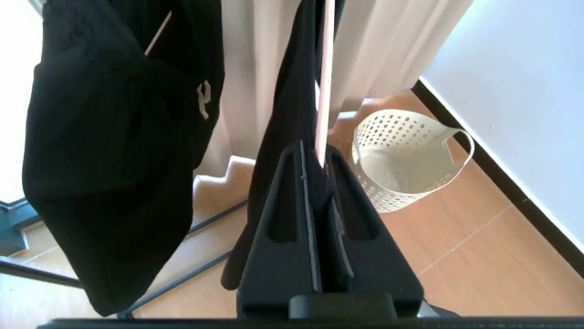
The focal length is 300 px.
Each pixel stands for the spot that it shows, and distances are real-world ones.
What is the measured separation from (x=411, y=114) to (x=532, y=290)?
2.956 ft

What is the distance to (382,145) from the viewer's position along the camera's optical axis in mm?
1401

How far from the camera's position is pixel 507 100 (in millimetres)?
1234

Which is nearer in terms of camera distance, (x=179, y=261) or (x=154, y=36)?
(x=154, y=36)

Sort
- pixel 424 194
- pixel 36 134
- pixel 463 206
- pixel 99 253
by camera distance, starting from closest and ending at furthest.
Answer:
pixel 36 134 → pixel 99 253 → pixel 424 194 → pixel 463 206

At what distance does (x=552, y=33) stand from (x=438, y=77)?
0.510 metres

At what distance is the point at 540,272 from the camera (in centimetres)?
126.5

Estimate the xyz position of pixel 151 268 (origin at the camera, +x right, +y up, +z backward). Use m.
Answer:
(-0.228, -0.170, -0.481)

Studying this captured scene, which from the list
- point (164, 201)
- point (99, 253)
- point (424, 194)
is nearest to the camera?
point (99, 253)

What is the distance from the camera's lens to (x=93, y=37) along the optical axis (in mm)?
258

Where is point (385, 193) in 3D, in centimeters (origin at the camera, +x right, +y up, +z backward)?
(35.1, -10.6, -108.7)

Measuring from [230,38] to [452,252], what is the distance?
1238mm

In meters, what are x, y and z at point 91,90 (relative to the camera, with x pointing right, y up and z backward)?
(-0.179, 0.066, -0.264)

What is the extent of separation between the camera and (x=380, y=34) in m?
1.041

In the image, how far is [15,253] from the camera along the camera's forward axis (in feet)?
3.833

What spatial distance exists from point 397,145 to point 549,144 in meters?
0.572

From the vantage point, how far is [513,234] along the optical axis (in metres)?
1.338

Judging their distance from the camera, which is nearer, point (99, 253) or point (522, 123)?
point (99, 253)

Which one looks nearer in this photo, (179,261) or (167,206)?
(167,206)

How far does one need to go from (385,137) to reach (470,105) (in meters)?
0.456

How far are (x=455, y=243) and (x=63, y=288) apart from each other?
5.349ft

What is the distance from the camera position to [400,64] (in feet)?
4.481

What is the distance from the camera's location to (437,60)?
4.765 feet
